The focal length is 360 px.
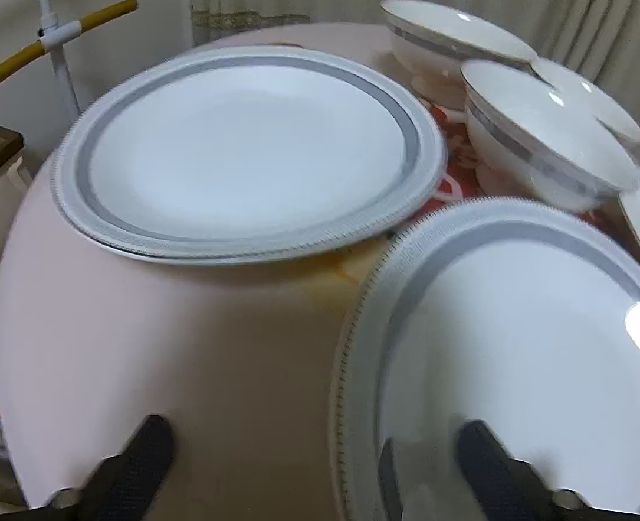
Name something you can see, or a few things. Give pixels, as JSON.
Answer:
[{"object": "round pink table", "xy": [197, 368]}]

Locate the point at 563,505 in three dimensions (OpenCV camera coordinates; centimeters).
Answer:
(5.1, 4.7, 5.1)

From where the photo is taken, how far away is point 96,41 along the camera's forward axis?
0.818m

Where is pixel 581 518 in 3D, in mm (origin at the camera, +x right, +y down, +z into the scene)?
(52, 47, 45)

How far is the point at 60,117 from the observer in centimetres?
83.8

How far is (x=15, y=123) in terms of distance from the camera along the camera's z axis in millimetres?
704

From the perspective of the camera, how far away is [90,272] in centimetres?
12.4

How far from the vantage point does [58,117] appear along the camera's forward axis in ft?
2.724

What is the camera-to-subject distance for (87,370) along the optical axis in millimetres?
102

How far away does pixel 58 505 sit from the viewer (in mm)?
45

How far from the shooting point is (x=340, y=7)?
3.544 feet
